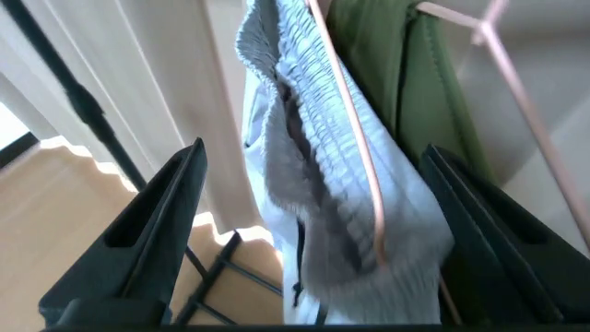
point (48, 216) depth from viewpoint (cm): 129.7
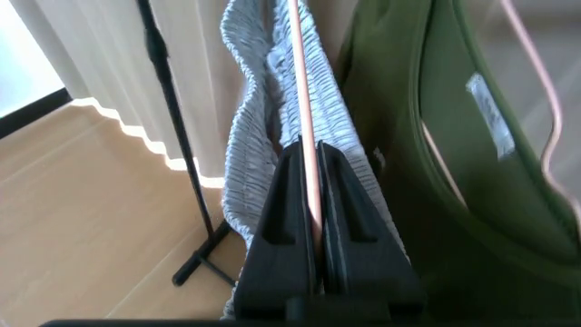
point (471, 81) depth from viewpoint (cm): 21.4
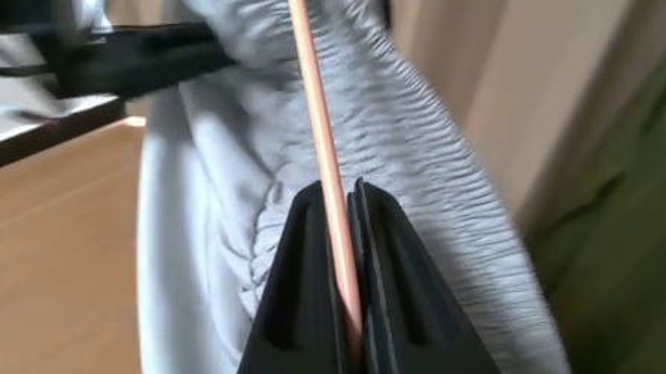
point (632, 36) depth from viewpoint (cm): 56.2
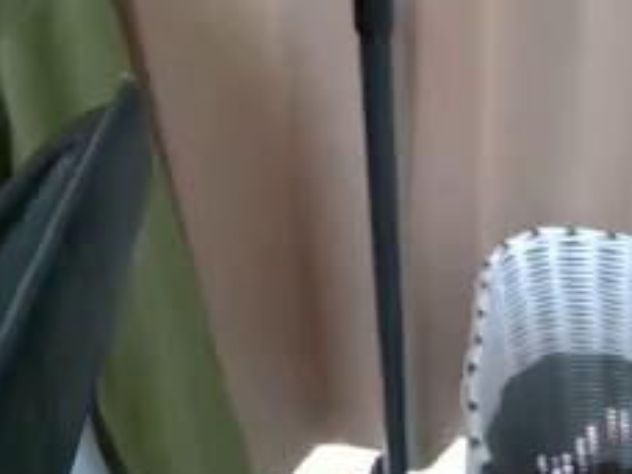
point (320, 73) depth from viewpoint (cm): 79.7
